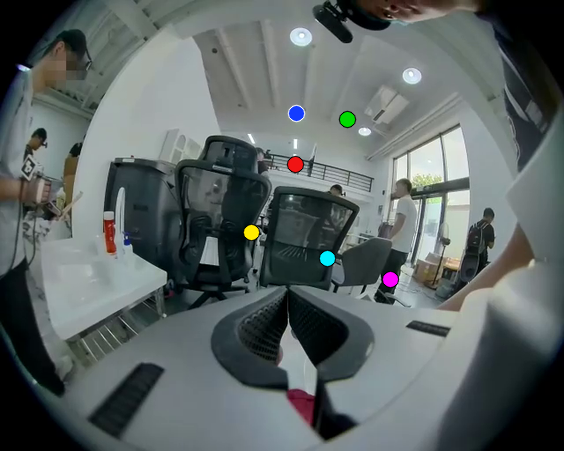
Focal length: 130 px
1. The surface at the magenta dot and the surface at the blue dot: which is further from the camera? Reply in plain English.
From the camera's viewpoint, the farther of the surface at the magenta dot and the surface at the blue dot is the surface at the blue dot.
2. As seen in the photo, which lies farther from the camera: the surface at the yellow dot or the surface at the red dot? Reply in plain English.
As for the surface at the yellow dot and the surface at the red dot, the farther away is the surface at the red dot.
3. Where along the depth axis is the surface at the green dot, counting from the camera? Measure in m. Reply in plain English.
The surface at the green dot has a depth from the camera of 4.26 m.
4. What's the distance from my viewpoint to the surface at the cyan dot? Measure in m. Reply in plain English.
The camera is separated from the surface at the cyan dot by 0.82 m.
